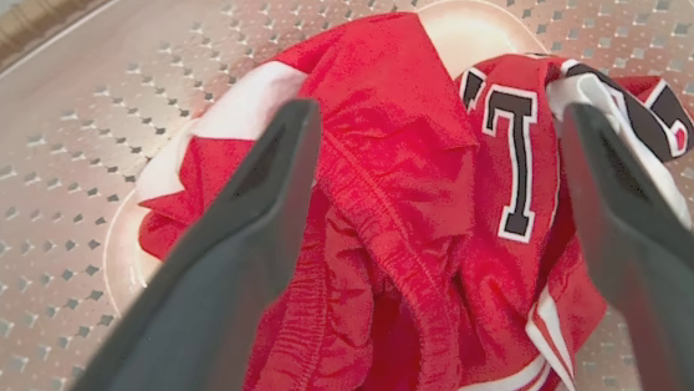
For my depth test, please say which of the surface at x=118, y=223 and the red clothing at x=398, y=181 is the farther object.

surface at x=118, y=223

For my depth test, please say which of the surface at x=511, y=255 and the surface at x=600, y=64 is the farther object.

surface at x=600, y=64

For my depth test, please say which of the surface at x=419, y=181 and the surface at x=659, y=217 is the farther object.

surface at x=419, y=181

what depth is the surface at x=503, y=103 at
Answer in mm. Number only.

223

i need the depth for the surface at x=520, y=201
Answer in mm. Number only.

221

